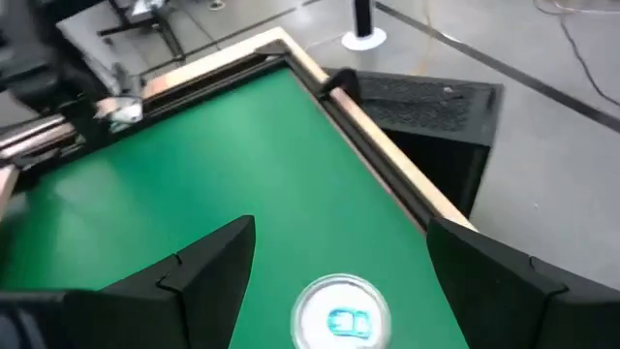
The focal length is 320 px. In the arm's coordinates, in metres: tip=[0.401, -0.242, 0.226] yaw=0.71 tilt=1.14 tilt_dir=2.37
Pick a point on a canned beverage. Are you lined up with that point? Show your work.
Canned beverage: pixel (341, 310)
Spot straight below the gripper: (363, 318)
Offset right in the image ≈ -0.012 m
Offset up in the image ≈ 0.005 m
Image right, in the arm's axes = (cos(yaw), sin(yaw)) = (cos(0.71), sin(0.71)) = (0.758, 0.652)
Image up, in the arm's axes = (-sin(yaw), cos(yaw)) = (-0.652, 0.758)
Move = offset right · image right + offset up · image up = -0.012 · (0.758, 0.652) + 0.005 · (-0.652, 0.758) = (-0.012, -0.004) m
Target = tip + move = (0.401, -0.242) + (-0.012, -0.004) = (0.389, -0.246) m
Distance to move = √((-0.012)² + (-0.004)²) = 0.013 m
Lined up (within 0.02 m)? 0.013 < 0.02, so yes
